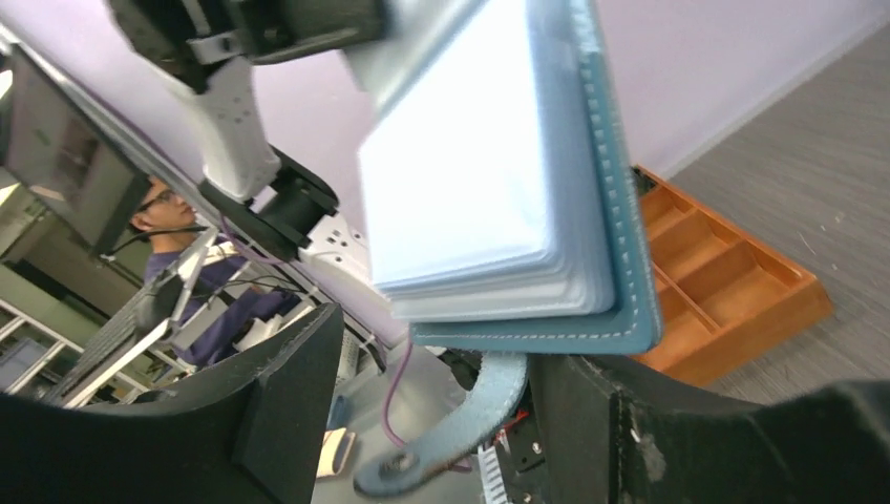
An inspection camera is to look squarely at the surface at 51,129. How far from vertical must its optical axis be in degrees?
80

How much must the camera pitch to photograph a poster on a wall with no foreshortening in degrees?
23

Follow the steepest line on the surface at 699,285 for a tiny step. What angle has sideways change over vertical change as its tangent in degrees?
3

